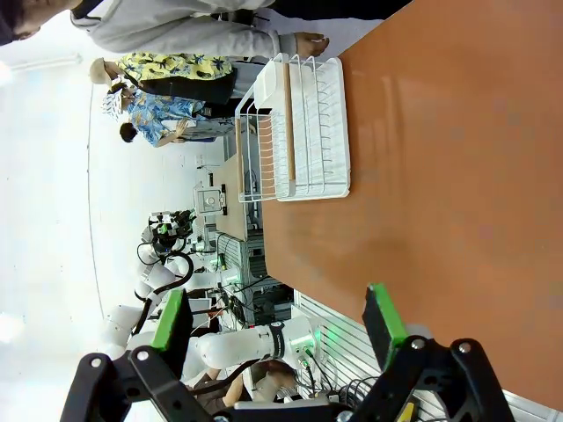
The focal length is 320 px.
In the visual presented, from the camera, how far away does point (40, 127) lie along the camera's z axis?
4294 millimetres

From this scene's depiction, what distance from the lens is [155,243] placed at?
1083 millimetres

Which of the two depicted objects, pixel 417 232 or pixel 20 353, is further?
pixel 20 353

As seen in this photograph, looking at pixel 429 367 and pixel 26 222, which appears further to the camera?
pixel 26 222

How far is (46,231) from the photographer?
4.344m

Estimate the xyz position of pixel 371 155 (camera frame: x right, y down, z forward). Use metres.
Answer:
(0.176, -0.120, 0.608)

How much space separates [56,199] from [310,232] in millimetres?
5304

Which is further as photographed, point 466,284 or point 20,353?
point 20,353

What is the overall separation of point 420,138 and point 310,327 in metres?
0.758

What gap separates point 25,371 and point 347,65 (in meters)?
6.280

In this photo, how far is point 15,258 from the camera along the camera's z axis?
3.968 m

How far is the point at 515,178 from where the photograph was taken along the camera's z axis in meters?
0.318

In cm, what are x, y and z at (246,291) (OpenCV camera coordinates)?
(-24.0, 51.1, 214.2)

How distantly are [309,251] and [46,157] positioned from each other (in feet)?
18.026

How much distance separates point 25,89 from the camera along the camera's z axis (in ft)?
13.364

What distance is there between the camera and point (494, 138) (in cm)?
34.2

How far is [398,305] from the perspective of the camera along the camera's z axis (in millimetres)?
543

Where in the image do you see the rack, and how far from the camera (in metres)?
(303, 133), 0.881 metres
